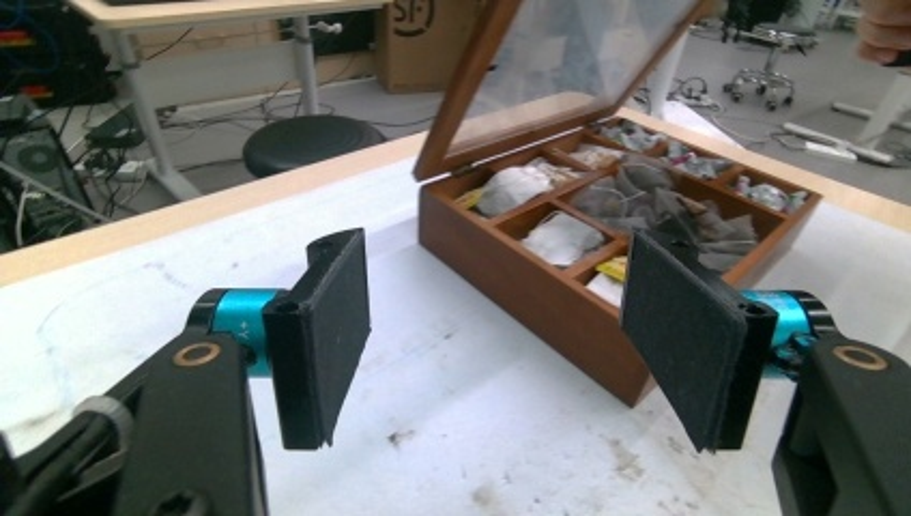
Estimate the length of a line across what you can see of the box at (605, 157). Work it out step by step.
Actual size ≈ 21.7 cm
Edges: (469, 50), (753, 273)
Size in the image = sqrt((753 - 469)^2 + (273 - 50)^2) = 361 px
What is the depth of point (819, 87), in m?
2.941
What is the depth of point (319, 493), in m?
0.212
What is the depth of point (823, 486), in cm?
6.7
